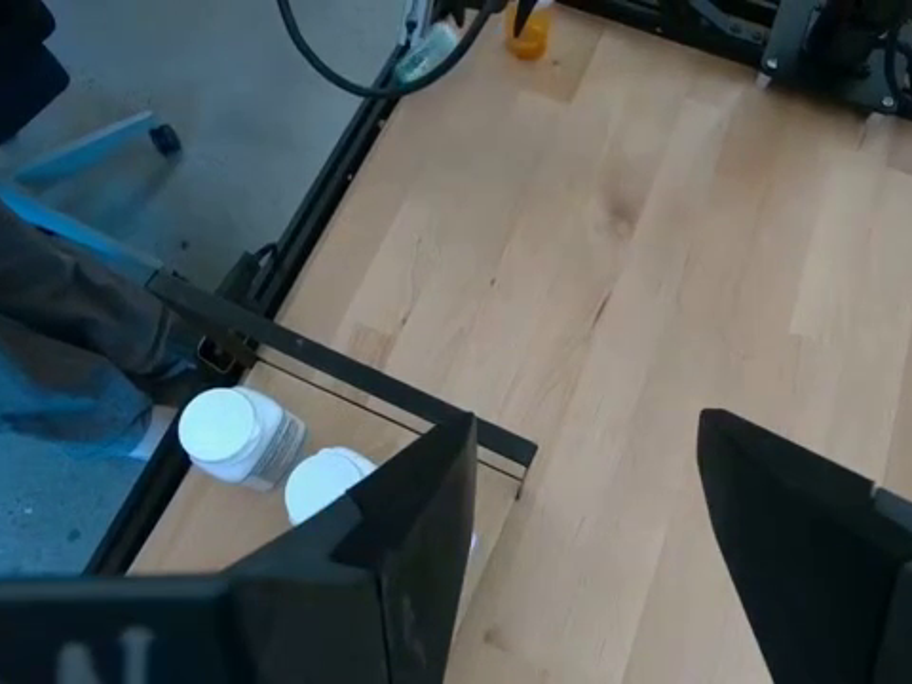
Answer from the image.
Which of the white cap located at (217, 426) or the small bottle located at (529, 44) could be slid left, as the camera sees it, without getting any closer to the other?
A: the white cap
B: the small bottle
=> A
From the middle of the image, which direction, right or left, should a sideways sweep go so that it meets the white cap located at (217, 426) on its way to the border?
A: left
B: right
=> A
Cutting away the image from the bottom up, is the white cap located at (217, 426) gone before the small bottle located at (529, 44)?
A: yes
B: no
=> A
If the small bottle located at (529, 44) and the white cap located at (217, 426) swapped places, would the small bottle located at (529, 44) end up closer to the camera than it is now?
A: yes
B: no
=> A
